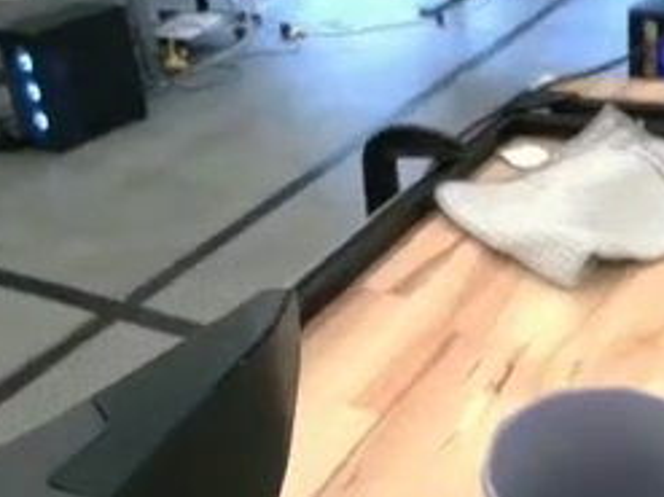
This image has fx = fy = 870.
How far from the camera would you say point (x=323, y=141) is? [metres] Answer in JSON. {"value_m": 3.125}
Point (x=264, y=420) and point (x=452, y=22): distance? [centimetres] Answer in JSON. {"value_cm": 433.2}
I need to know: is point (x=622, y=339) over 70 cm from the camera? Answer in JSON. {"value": false}
